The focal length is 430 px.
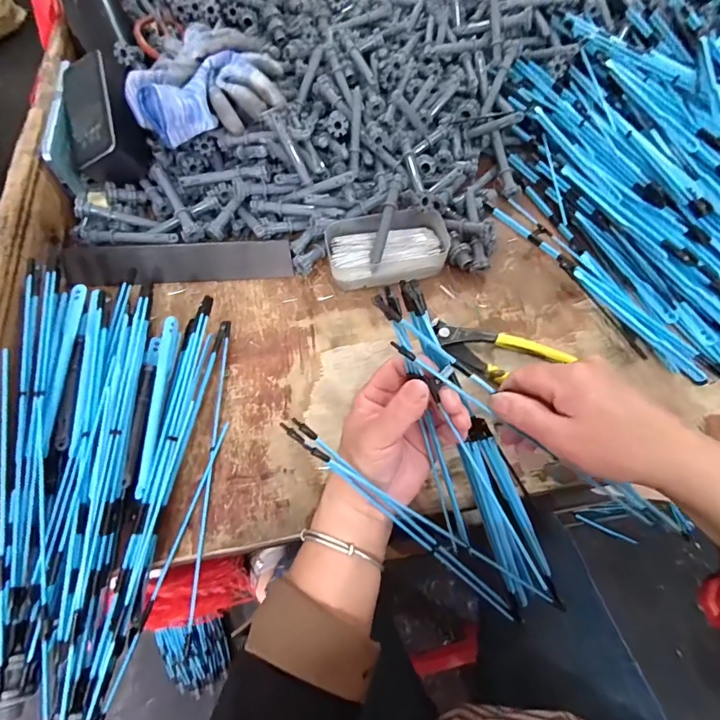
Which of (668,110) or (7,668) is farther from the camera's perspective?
(668,110)

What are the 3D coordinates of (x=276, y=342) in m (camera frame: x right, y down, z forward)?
(-0.080, -0.017, 0.407)

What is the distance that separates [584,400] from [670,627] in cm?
109.0

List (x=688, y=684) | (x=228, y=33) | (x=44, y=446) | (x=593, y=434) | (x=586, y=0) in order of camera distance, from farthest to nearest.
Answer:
(x=688, y=684)
(x=586, y=0)
(x=228, y=33)
(x=44, y=446)
(x=593, y=434)

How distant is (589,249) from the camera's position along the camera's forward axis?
0.446m

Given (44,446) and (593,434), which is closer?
(593,434)

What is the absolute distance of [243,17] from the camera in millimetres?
549

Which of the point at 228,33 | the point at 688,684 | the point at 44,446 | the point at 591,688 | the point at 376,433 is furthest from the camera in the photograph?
the point at 688,684

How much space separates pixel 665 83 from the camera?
17.63 inches

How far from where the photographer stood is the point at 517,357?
0.395m

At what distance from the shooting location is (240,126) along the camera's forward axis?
0.435 meters

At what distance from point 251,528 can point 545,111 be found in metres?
0.528

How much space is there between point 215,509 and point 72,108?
44.2 centimetres

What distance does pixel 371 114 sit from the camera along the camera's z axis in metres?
0.482

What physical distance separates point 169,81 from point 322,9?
0.834ft

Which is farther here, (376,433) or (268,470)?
(268,470)

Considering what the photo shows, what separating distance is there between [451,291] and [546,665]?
37.8 centimetres

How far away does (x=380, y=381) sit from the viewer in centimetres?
30.9

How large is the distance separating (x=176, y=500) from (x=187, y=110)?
359 mm

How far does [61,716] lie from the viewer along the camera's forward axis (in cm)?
25.8

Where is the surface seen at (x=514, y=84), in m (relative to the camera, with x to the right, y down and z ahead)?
(0.185, -0.329, 0.510)

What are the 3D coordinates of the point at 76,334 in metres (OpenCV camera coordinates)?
(-0.236, -0.021, 0.356)

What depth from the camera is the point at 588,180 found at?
0.448m
